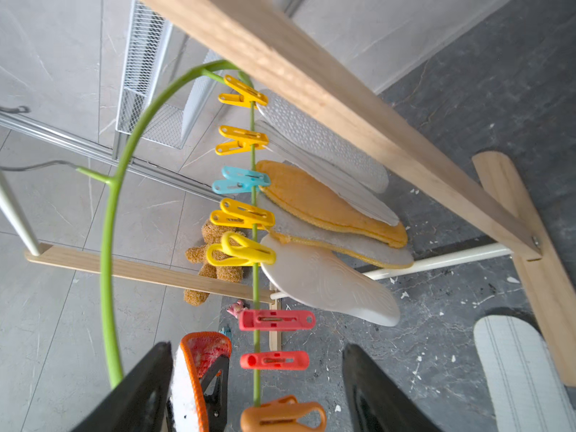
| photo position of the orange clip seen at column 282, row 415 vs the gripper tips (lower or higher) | Lower |
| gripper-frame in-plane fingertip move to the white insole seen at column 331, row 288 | Right: 6.8 cm; down: 7.5 cm |
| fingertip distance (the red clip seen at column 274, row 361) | 9.2 cm |
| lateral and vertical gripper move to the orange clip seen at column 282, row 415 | Right: 1.5 cm; down: 9.4 cm |
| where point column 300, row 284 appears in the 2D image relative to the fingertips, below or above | Above |
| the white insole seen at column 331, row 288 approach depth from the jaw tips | 11.8 cm |
